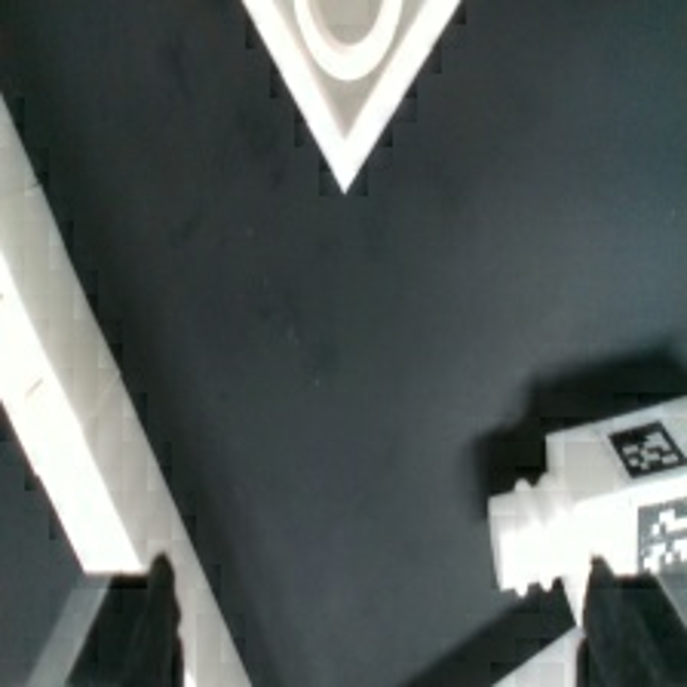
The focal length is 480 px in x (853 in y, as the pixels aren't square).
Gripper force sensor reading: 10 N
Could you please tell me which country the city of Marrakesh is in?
Morocco
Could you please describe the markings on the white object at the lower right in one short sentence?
It has square black-and-white coded markers on its faces.
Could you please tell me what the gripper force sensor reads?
10 N
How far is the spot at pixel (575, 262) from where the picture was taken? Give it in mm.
184 mm.
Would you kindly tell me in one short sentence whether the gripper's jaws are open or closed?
The gripper's jaws are open and set wide apart.
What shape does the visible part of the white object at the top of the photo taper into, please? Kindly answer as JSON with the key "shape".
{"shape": "triangle"}
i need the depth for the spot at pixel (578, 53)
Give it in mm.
170 mm.
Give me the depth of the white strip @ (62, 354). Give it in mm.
176 mm.
